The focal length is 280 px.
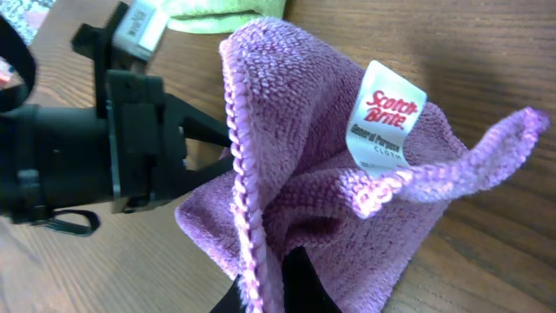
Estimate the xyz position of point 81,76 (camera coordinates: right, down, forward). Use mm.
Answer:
(-299, -120, 429)

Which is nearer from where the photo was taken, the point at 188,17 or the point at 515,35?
the point at 515,35

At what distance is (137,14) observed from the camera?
18.1cm

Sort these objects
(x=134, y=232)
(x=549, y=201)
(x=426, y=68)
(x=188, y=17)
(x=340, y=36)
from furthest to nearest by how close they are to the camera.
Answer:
(x=188, y=17) → (x=134, y=232) → (x=340, y=36) → (x=426, y=68) → (x=549, y=201)

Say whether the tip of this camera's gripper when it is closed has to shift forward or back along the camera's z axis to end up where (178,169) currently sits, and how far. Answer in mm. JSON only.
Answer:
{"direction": "forward", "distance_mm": 71}

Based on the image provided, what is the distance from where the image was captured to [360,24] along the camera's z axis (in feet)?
0.741

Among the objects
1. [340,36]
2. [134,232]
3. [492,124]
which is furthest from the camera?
[134,232]

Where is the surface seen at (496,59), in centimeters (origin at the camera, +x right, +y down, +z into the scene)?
(13.6, -5.9, 17.2)

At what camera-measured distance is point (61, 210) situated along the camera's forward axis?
14.9 centimetres

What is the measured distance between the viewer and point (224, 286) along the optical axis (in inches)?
8.26

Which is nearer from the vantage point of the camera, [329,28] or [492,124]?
[492,124]

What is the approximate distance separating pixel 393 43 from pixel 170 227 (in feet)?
0.781

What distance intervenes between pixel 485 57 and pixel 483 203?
0.301ft

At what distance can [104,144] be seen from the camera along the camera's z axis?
144 millimetres

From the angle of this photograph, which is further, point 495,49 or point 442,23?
point 442,23

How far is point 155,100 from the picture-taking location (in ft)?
0.487

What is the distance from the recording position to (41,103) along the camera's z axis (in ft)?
1.532

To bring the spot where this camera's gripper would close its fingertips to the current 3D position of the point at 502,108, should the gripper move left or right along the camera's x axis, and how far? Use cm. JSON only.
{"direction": "right", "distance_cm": 13.3}

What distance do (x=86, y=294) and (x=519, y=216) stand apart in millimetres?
356

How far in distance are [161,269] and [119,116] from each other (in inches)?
6.41

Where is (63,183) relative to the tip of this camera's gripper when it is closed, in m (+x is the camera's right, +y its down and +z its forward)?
(-0.102, -0.021, 0.041)

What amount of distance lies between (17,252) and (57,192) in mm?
333

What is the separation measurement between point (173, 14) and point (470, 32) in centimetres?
25.7

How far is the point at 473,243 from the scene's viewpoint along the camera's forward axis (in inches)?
5.91

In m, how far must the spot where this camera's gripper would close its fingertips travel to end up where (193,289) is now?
0.159

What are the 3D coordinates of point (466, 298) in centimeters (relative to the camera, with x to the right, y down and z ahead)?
(9.9, 7.4, 14.4)

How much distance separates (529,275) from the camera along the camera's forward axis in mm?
137
